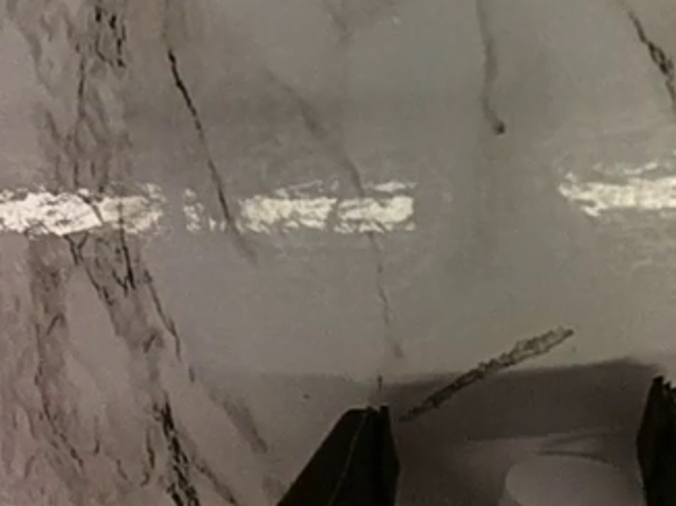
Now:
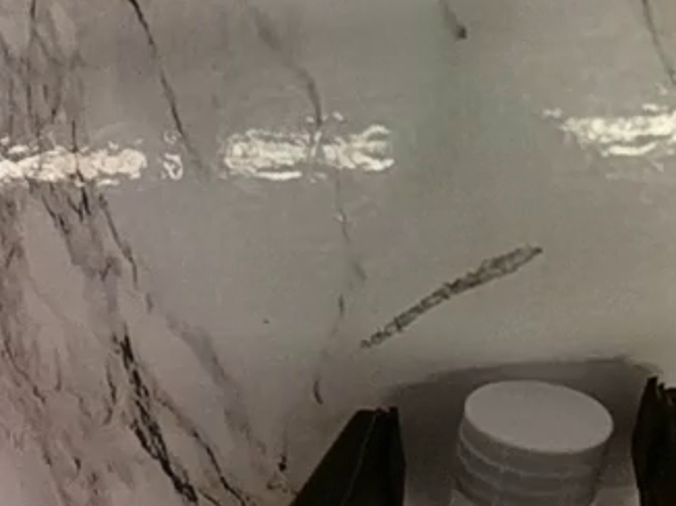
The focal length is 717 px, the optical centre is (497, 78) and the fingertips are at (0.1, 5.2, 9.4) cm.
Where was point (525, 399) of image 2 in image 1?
[559, 472]
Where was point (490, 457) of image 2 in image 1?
out of view
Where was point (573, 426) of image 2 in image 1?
[605, 498]
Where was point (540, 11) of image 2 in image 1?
[575, 107]
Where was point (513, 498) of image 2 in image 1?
out of view
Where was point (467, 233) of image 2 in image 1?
[503, 316]
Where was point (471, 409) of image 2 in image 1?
[510, 484]
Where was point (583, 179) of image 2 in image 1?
[614, 266]
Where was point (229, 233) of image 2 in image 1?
[271, 309]
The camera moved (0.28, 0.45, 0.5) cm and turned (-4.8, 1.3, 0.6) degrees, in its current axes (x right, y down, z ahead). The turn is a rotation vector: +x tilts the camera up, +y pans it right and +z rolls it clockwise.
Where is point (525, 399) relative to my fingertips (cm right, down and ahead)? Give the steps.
Match in image 1: (559, 472)
Lens distortion: too large to triangulate
Depth ≈ 9.1 cm
Right of the camera ≈ 0.4 cm
Down from the camera ≈ 4.4 cm
From the fingertips = (right, down, depth) - fingertips = (0.4, 4.4, 9.1) - (0.1, 5.2, 9.4) = (0.3, -0.8, -0.3) cm
Between the fingers? yes
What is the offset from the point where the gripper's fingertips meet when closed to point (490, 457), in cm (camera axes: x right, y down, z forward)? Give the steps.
Match in image 1: out of view, so can't triangulate
Depth ≈ 8.4 cm
Right of the camera ≈ -0.1 cm
Down from the camera ≈ 4.9 cm
From the fingertips = (right, down, depth) - fingertips = (-0.1, 4.9, 8.4) - (0.1, 5.2, 9.4) = (-0.2, -0.3, -1.0) cm
Between the fingers? yes
